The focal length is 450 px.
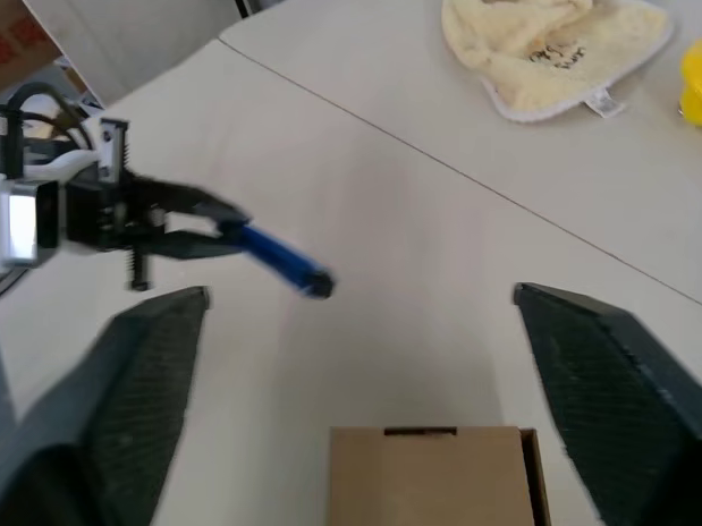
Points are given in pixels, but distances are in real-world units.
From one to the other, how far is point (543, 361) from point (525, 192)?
293mm

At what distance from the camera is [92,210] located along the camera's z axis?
242 millimetres

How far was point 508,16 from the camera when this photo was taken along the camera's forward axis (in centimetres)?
45.1

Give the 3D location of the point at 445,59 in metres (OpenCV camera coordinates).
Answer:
(0.102, -0.221, 0.486)

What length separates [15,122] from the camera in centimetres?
21.8

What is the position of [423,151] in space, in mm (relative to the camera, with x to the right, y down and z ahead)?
(67, -103, 411)

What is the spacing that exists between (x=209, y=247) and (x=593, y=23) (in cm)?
43.7

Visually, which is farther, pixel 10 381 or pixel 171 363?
pixel 10 381

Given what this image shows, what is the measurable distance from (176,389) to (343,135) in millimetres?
404

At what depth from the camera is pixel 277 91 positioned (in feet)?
1.772

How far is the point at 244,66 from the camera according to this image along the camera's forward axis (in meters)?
0.601

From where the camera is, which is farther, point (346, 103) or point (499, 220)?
point (346, 103)

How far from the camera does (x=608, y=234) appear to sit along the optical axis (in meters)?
0.315

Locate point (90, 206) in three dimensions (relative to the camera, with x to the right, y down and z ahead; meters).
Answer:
(-0.142, -0.031, 0.241)

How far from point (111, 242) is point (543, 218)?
0.966 ft

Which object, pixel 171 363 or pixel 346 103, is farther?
pixel 346 103

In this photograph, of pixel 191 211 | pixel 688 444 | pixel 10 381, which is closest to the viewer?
pixel 688 444

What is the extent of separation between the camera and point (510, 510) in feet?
0.589

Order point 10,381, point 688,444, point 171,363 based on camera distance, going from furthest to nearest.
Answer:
point 10,381
point 171,363
point 688,444

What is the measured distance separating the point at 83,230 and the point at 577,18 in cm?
49.0

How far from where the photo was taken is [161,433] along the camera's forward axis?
7.3 centimetres

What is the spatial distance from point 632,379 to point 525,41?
461mm

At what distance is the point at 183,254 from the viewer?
275 millimetres
